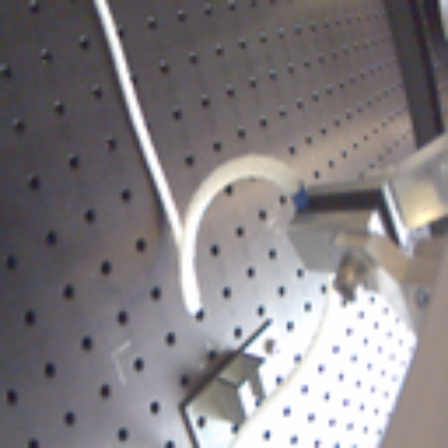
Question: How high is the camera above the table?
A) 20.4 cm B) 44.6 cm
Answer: A)

